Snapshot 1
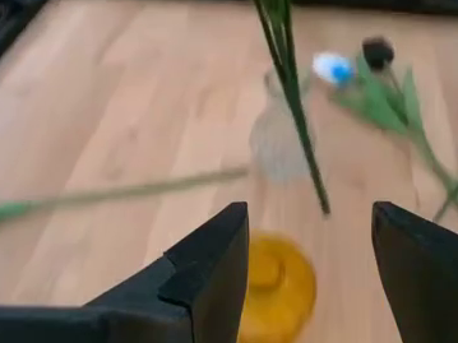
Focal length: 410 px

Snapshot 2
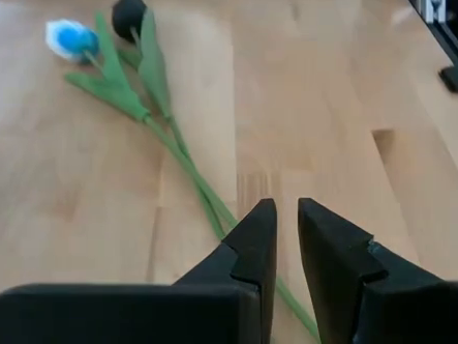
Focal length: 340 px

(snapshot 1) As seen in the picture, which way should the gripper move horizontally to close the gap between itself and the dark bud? right
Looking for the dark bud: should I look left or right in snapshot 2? left
